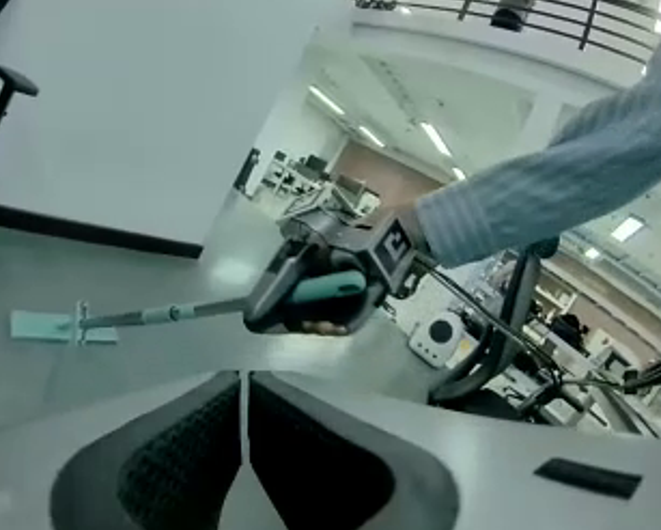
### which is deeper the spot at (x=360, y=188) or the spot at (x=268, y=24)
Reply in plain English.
I'd go with the spot at (x=360, y=188).

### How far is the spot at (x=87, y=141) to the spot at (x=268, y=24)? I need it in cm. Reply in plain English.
It's about 102 centimeters.

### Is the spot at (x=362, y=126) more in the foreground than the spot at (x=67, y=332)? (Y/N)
N

